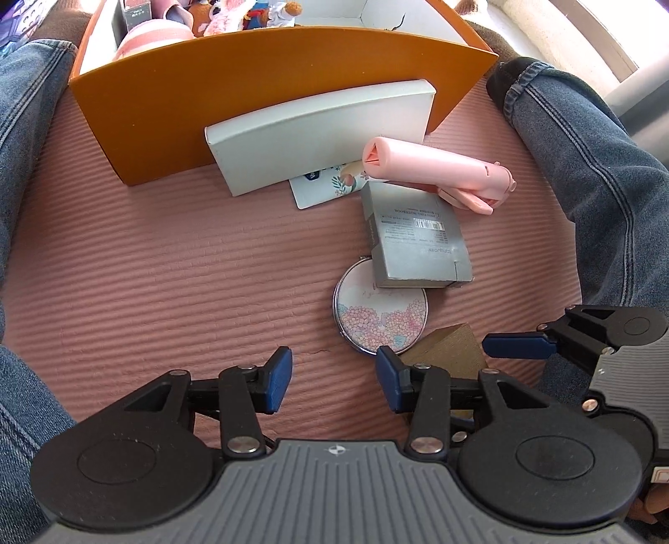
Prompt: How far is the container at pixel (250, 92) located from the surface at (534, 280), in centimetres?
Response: 30.7cm

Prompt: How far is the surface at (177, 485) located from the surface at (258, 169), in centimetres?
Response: 20.0cm

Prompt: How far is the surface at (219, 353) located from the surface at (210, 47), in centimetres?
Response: 18.2cm

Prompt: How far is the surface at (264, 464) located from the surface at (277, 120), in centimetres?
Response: 18.2cm

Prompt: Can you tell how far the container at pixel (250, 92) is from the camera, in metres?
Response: 0.161m

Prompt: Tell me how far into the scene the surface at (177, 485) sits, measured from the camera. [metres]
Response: 0.046m

